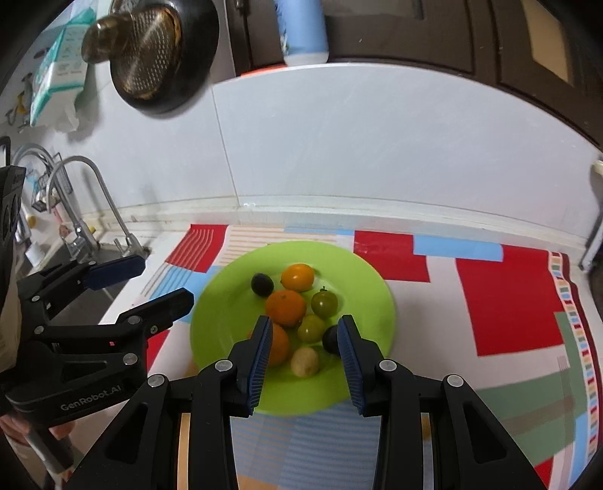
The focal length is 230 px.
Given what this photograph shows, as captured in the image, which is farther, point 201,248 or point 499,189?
point 201,248

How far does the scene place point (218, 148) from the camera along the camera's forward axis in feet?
0.987

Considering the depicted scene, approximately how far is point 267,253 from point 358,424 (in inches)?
9.07

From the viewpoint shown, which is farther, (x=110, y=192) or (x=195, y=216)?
(x=110, y=192)

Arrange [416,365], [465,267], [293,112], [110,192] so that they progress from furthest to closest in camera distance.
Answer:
[110,192], [465,267], [293,112], [416,365]

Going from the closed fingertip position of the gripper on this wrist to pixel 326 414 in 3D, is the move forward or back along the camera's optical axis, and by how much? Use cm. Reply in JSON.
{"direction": "forward", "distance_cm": 3.9}

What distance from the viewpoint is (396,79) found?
0.189 metres

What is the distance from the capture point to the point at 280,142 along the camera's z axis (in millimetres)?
280

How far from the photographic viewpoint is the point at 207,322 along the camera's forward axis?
0.768 feet

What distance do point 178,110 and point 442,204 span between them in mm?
417

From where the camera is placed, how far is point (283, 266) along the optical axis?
0.294 m

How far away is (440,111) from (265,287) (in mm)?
298

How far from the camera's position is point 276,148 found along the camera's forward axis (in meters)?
0.287

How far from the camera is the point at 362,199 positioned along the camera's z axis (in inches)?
12.30

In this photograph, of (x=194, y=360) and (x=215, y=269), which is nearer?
(x=194, y=360)

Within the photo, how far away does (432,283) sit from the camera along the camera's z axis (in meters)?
0.262

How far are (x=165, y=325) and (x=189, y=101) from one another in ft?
1.036

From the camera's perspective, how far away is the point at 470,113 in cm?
18.5

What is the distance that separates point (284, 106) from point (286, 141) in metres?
0.048

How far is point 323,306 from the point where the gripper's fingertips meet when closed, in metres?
0.102

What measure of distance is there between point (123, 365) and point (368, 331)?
201 mm

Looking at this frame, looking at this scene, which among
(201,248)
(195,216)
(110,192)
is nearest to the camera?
(201,248)

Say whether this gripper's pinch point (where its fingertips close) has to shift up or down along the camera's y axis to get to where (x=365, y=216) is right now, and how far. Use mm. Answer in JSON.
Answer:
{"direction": "up", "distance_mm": 97}

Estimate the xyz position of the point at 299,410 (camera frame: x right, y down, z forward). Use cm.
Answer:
(-0.4, 12.1, 15.8)

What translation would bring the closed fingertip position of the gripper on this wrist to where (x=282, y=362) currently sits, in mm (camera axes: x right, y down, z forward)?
(-22, 60, 72)

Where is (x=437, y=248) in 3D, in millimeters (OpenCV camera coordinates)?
(187, -16, 291)

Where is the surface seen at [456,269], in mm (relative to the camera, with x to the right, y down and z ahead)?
(208, 14, 269)
